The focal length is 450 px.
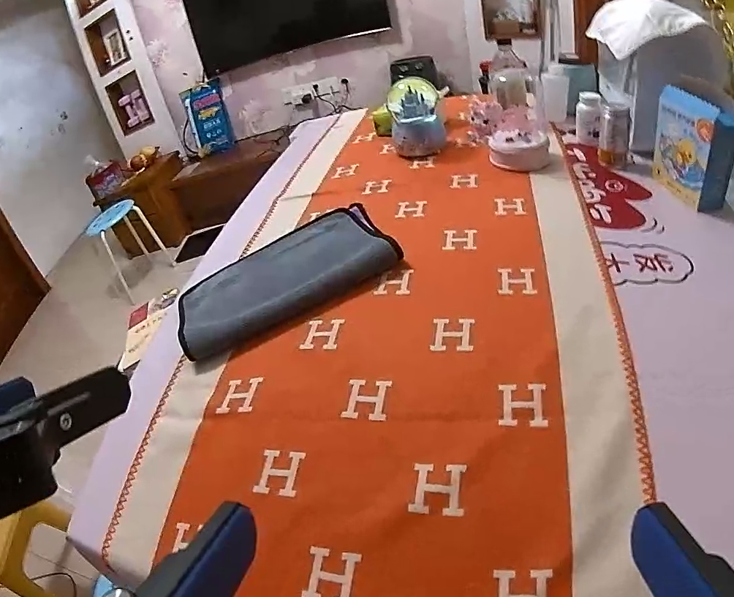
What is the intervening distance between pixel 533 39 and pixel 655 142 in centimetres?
170.3

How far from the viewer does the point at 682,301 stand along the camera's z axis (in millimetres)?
421

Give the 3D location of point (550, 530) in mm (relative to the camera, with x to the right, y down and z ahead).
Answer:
(136, 174, 285)

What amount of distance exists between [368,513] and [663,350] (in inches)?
13.03

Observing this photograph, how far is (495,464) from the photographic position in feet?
1.119

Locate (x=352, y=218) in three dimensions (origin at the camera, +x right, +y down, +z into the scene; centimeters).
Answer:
(-2.4, -12.2, 67.5)

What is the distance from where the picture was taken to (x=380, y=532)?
12.68 inches

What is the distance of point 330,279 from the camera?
55.9cm

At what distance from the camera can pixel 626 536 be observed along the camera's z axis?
0.260 m

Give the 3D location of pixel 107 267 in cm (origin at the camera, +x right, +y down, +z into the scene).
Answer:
(-183.2, -28.8, 277.4)

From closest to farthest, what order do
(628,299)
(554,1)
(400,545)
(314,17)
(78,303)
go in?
(400,545)
(628,299)
(554,1)
(314,17)
(78,303)

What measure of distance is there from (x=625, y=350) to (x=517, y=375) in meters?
0.118

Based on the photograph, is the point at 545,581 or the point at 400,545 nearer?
the point at 545,581

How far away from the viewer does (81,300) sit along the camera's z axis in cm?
257.2

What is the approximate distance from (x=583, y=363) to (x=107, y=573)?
0.565 m

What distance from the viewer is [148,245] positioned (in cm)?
261.2

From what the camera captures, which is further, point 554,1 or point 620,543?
point 554,1

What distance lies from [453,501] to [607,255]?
0.368m

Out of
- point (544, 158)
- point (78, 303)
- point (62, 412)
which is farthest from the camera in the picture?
point (78, 303)

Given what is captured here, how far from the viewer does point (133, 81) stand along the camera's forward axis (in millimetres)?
2356

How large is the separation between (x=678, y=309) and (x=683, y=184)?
279mm

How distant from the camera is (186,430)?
1.508ft
